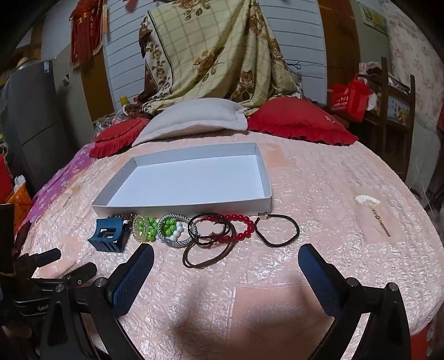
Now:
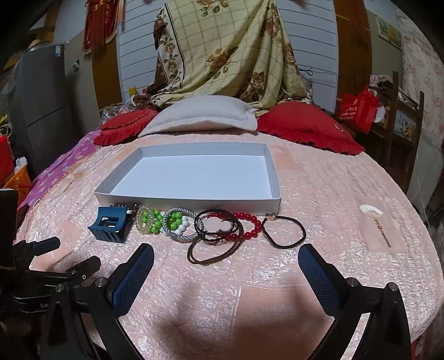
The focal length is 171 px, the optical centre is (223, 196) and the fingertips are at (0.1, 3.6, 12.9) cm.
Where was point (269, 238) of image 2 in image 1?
[262, 238]
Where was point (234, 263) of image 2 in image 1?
[229, 264]
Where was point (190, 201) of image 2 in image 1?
[183, 206]
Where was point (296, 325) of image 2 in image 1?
[291, 323]
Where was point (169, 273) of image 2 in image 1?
[166, 278]
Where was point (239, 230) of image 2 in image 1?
[231, 231]
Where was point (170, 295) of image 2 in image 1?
[168, 300]
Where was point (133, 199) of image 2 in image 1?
[128, 209]
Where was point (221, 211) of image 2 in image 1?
[213, 214]
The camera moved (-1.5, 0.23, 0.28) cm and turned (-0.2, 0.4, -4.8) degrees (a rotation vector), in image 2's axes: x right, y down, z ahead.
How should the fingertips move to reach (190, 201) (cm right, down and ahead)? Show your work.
Match in image 1: (183, 206)
Lens distortion: small
Without the rotation = (183, 206) rotated by (0.2, -0.4, 4.8) degrees = (181, 202)
Shift in x = 181 − 190 = -9 px, too small to triangulate
Depth by eye ≈ 23.9 cm
Right of the camera = (x − centre x) × depth ÷ focal length = (190 − 223) × 23.9 ÷ 171 = -4.6 cm
Down from the camera = (y − centre y) × depth ÷ focal length = (201 − 196) × 23.9 ÷ 171 = 0.7 cm
From the fingertips = (right, down, depth) − fingertips = (-4.6, 0.7, 23.9) − (0.1, 3.6, 12.9) = (-4.7, -2.9, 11.0) cm
Between the fingers? no
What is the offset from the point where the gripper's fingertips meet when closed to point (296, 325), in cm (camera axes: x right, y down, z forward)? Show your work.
Match in image 1: (291, 323)
Lens distortion: too large to triangulate
Depth by eye ≈ 12.2 cm
Right of the camera ≈ 7.2 cm
Down from the camera ≈ 12.7 cm
From the fingertips = (right, down, depth) − fingertips = (7.2, 12.7, 12.2) − (0.1, 3.6, 12.9) = (7.1, 9.1, -0.7) cm
Between the fingers? no
